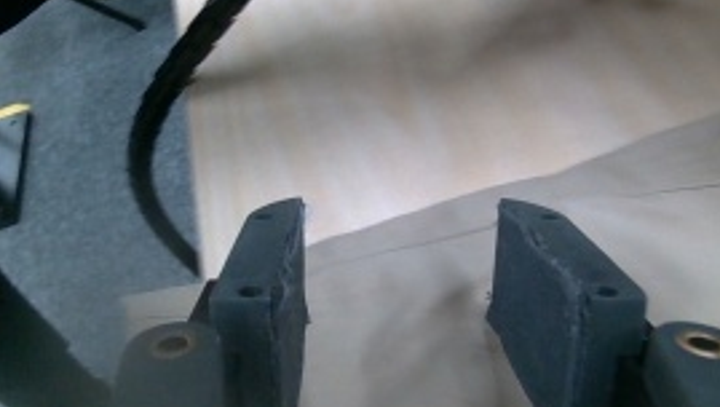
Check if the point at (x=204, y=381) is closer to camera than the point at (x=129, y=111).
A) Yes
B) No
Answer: A
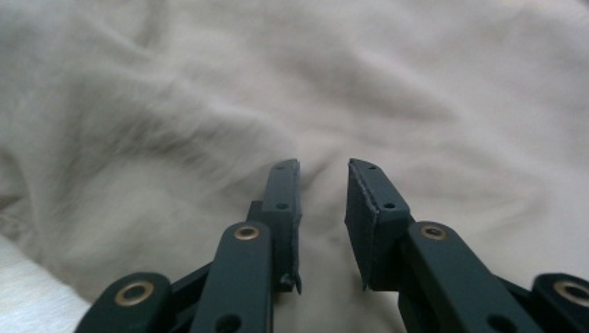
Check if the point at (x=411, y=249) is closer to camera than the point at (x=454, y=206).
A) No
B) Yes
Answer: B
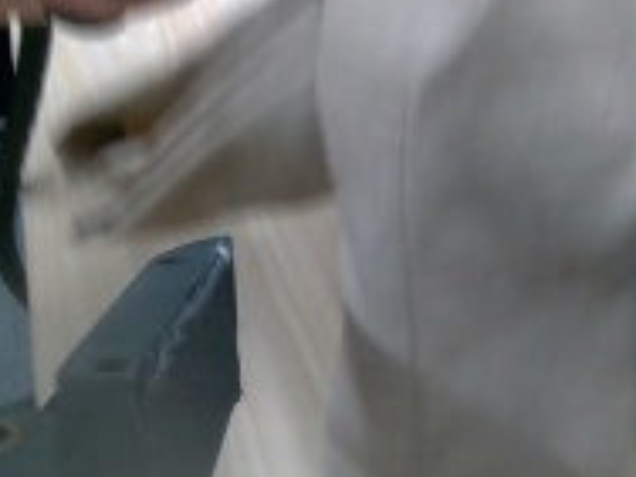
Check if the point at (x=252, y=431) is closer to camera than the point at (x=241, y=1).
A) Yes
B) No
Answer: A
